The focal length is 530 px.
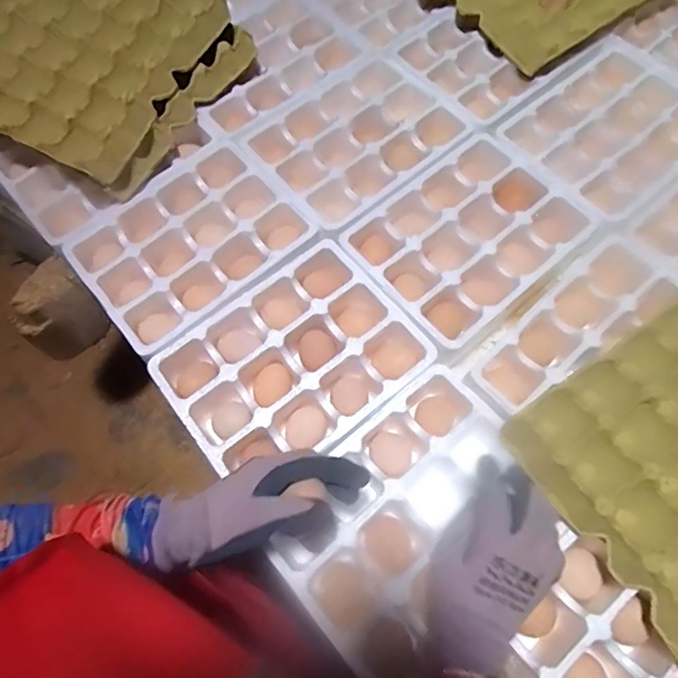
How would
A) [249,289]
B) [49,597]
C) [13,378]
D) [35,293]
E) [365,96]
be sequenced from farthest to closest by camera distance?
[13,378] → [35,293] → [365,96] → [249,289] → [49,597]

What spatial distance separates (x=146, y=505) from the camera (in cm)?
37.2

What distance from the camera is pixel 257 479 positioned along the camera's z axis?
39.0 cm

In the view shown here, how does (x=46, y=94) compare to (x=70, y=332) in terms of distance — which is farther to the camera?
(x=70, y=332)

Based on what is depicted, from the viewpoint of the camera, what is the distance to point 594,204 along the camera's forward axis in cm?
60.2

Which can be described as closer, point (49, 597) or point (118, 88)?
point (49, 597)

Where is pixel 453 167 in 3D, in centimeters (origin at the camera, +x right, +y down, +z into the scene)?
(13.5, -20.5, 62.7)

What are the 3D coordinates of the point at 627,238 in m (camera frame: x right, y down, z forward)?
(0.312, -0.110, 0.580)

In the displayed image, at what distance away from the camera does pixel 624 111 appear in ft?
2.162

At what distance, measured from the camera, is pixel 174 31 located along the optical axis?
59.9cm

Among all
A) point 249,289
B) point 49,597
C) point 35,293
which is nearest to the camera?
point 49,597

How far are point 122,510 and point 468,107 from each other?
0.631 metres

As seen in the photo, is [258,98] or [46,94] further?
[258,98]

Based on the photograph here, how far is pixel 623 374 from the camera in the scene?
19.02 inches

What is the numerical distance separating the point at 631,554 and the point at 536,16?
2.069 ft

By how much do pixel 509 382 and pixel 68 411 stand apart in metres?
1.219

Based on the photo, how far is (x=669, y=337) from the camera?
494mm

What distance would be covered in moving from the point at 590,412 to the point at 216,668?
362mm

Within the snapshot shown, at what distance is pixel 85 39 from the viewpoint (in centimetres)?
59.2

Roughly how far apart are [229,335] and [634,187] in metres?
0.490

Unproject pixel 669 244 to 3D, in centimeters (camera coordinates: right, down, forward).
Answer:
(35.3, -10.2, 57.5)

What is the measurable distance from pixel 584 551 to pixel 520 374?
0.167 meters

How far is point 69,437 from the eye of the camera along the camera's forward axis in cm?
134.8
